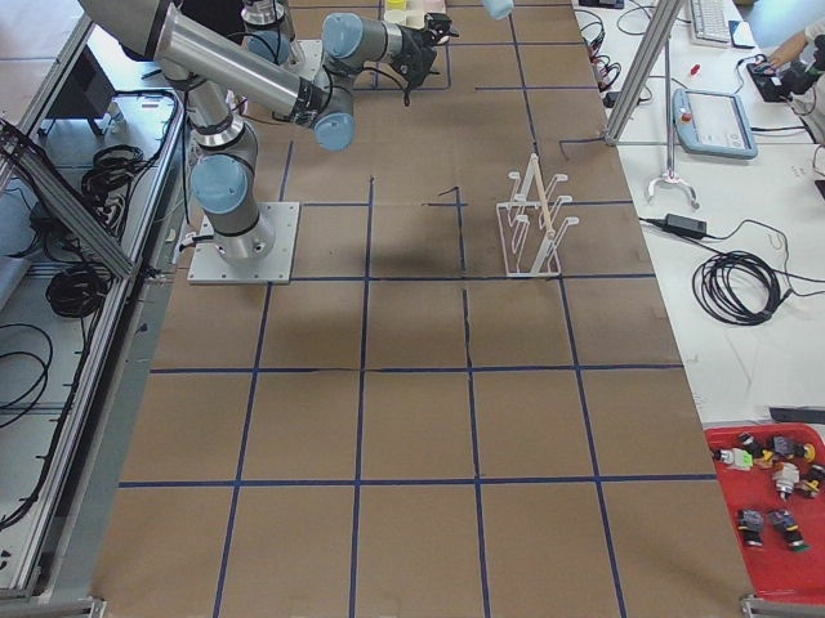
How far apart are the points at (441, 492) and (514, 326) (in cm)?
40.8
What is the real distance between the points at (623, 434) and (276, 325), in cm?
79.9
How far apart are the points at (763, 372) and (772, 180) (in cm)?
66.2
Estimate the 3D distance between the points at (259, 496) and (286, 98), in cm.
75.5
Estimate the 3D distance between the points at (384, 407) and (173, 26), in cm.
77.8
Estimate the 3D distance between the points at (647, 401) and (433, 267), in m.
0.57
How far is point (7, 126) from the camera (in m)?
1.38
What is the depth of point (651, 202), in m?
1.39
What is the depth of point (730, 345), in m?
1.16
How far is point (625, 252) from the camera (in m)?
1.21
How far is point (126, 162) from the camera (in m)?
2.26
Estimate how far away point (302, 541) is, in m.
0.89
